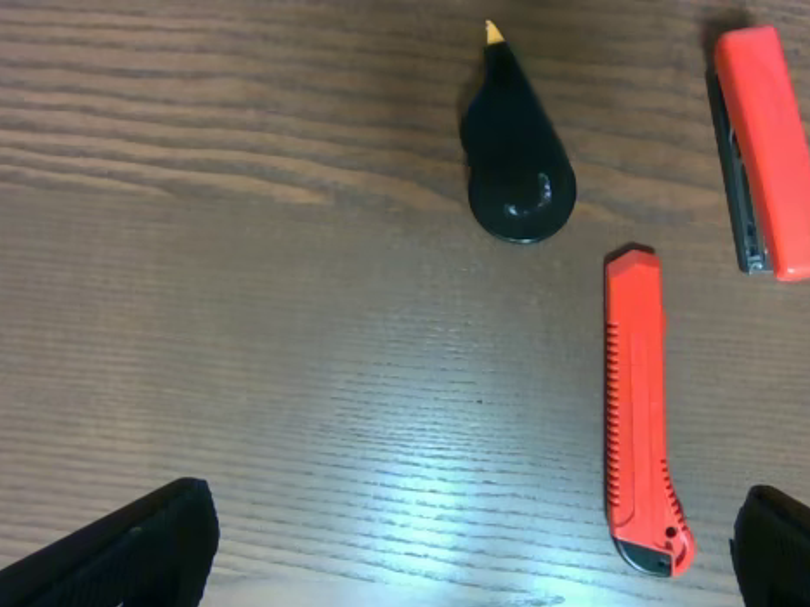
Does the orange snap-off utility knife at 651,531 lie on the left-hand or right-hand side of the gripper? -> right
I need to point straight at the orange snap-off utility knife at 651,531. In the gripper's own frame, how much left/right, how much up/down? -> right: 0.081 metres / down: 0.128 metres
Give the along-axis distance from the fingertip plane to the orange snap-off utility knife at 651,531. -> ~0.113 metres
